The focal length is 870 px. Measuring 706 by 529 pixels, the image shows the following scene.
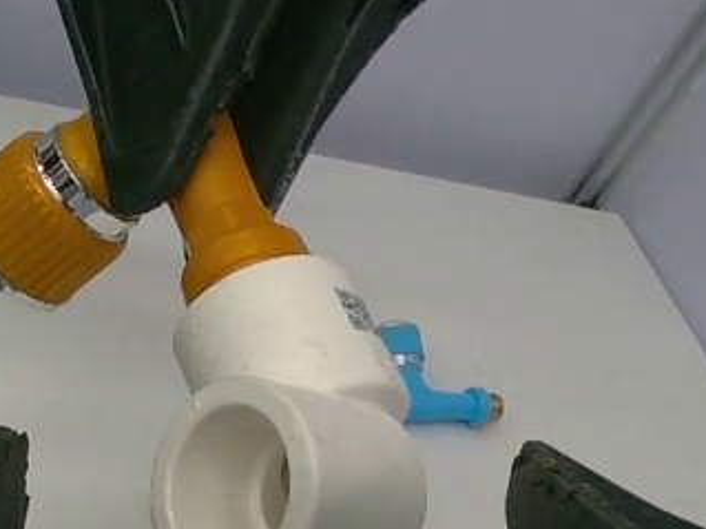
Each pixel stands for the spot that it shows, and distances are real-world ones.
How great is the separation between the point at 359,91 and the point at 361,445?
0.73m

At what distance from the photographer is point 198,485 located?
0.436ft

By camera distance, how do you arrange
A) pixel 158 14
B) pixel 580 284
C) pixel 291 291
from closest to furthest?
pixel 291 291
pixel 158 14
pixel 580 284

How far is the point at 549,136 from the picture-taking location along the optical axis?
916 mm

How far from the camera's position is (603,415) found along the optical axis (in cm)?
67.3

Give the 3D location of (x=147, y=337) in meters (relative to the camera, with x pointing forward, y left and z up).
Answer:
(0.550, 0.133, -0.047)

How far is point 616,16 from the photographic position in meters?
0.83

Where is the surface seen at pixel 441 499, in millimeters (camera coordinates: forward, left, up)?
(547, -56, -150)

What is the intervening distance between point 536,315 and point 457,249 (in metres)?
0.09

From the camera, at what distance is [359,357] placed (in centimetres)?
14.4

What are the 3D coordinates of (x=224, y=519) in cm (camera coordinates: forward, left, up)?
(13.2, 2.0, -4.0)

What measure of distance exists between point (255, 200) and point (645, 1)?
0.74 meters

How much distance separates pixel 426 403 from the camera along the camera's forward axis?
0.58m

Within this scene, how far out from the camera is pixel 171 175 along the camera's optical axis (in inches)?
6.87

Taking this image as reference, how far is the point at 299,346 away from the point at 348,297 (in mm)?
17

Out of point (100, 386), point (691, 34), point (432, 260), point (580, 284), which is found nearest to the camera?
point (100, 386)

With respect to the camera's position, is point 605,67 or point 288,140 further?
point 605,67

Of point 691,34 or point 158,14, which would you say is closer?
point 158,14

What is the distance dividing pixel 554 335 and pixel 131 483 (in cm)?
39.2

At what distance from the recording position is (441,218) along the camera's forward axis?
78.8 centimetres

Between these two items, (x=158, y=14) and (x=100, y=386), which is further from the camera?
(x=100, y=386)

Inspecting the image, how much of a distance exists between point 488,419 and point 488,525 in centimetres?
7.9

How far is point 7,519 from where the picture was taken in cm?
13.2
